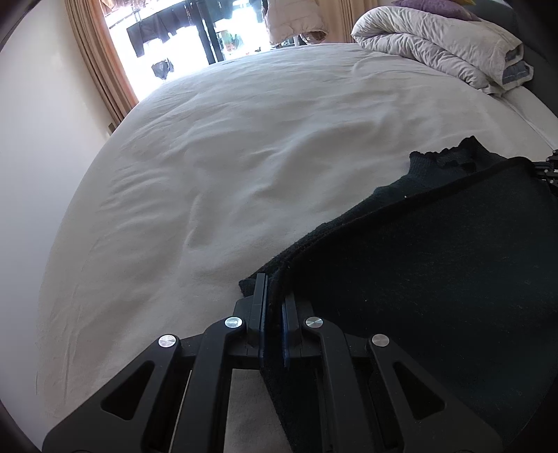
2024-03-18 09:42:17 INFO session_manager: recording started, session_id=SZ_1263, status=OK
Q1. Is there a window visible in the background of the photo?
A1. Yes, there is.

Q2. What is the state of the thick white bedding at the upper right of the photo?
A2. The thick white bedding is folded into a pile.

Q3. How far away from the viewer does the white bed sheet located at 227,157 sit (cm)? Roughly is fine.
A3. 25

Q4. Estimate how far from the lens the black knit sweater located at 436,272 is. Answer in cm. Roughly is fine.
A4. 11

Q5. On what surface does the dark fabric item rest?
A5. A bed with a white sheet

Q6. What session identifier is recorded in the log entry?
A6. SZ_1263

